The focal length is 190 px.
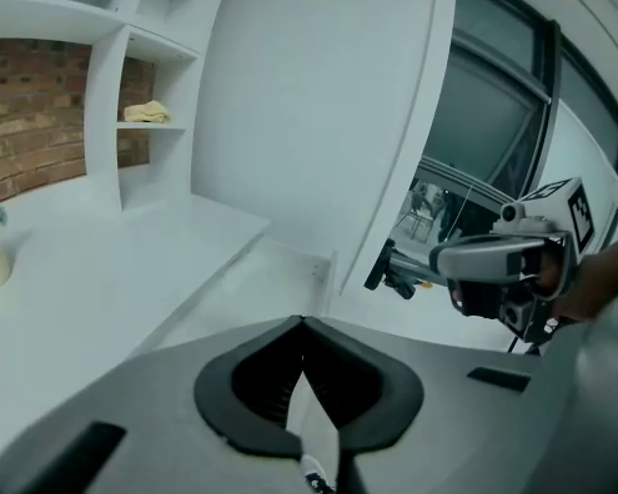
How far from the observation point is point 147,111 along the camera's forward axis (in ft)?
1.133

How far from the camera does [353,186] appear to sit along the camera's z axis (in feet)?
2.624

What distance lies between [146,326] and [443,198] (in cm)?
143.8

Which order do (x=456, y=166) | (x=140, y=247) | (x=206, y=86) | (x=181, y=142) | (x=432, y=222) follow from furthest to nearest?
(x=432, y=222), (x=456, y=166), (x=206, y=86), (x=181, y=142), (x=140, y=247)

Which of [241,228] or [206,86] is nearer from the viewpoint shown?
[241,228]

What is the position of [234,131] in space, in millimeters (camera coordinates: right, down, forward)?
(-363, -557, 772)

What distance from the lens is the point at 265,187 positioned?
880 millimetres

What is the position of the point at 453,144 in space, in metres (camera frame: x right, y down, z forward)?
(0.869, -0.581, 0.868)

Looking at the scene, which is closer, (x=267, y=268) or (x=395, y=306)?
(x=267, y=268)

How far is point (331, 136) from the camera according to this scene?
2.350 ft

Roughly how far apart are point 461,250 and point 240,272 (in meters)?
0.539

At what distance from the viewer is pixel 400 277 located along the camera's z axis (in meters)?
1.071

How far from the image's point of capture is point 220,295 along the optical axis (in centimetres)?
46.5

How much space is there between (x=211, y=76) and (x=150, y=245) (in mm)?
905

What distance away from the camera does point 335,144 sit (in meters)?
0.729

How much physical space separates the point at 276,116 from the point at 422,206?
1011 millimetres

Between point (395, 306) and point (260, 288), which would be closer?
point (260, 288)

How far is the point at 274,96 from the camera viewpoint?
0.668 metres

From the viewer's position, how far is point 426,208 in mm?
1105

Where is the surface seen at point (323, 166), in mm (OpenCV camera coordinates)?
(69, -354, 783)

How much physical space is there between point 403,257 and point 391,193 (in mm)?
658

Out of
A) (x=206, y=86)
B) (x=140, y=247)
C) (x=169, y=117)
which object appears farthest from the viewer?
(x=206, y=86)

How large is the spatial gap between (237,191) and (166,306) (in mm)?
775
